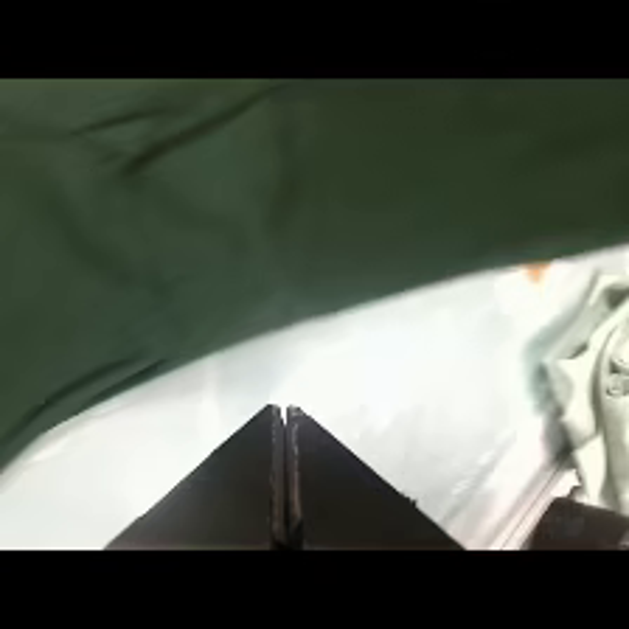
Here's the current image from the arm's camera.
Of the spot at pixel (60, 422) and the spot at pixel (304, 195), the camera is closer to the spot at pixel (60, 422).
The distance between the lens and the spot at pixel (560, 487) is fifty-nine centimetres.
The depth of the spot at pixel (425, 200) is forty-two centimetres.
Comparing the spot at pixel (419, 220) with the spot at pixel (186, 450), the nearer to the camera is the spot at pixel (186, 450).
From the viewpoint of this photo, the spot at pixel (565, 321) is fifty-eight centimetres away.
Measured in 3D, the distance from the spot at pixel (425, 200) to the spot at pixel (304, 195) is ten centimetres.
